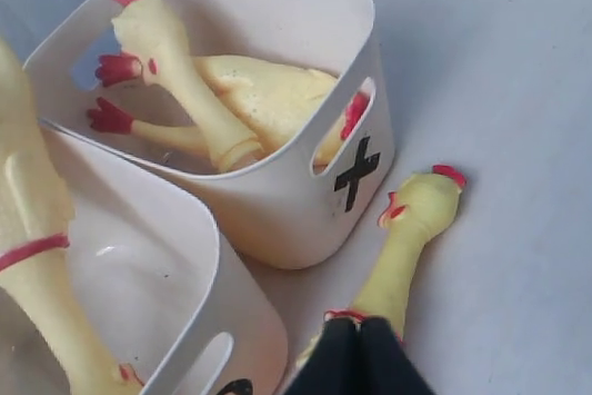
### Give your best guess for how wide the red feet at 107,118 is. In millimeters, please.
Somewhere near 24 millimeters.

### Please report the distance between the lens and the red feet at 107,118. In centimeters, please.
Looks like 44.2 centimeters.

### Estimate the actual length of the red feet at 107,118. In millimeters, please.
Maybe 36 millimeters.

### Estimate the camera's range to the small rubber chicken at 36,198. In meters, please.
Its depth is about 0.326 meters.

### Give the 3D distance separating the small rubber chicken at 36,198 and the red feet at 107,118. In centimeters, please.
roughly 13.4 centimeters

